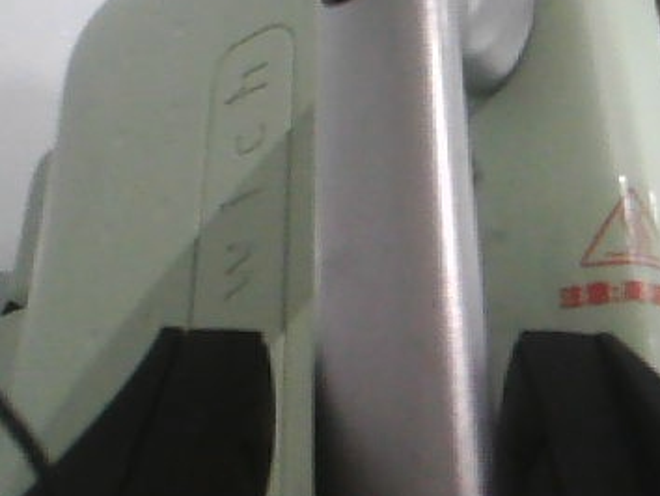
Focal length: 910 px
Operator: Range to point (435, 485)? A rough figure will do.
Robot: approximately 9 centimeters
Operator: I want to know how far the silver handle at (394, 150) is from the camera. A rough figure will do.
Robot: approximately 11 centimeters
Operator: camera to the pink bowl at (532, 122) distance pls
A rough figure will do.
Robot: I can't answer that: there isn't a pink bowl in the photo.
